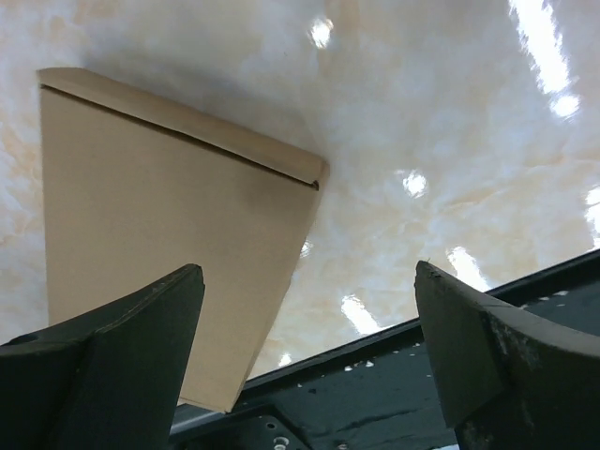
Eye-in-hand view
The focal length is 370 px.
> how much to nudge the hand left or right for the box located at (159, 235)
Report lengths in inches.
3.0 in to the left
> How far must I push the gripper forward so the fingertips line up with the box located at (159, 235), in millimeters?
36 mm
